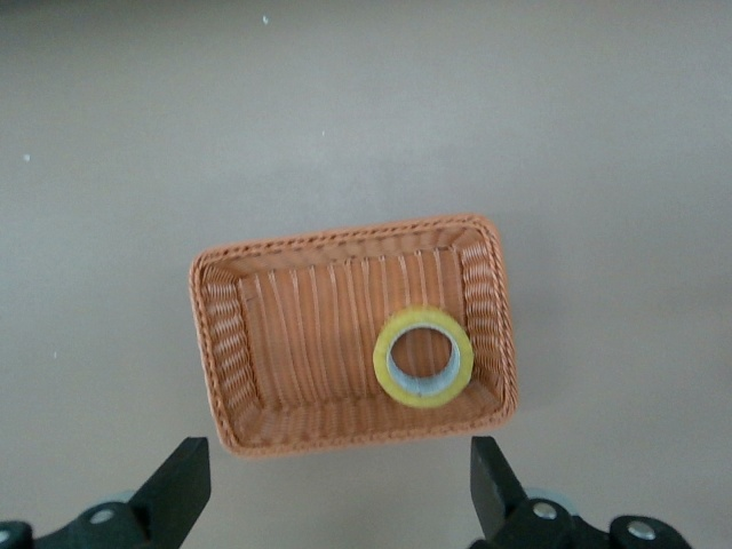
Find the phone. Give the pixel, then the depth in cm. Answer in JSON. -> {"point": null, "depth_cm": null}
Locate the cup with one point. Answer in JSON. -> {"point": null}
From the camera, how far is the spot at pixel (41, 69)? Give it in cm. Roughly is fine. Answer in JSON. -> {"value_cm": 52}
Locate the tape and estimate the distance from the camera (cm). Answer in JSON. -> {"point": [422, 357], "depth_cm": 55}
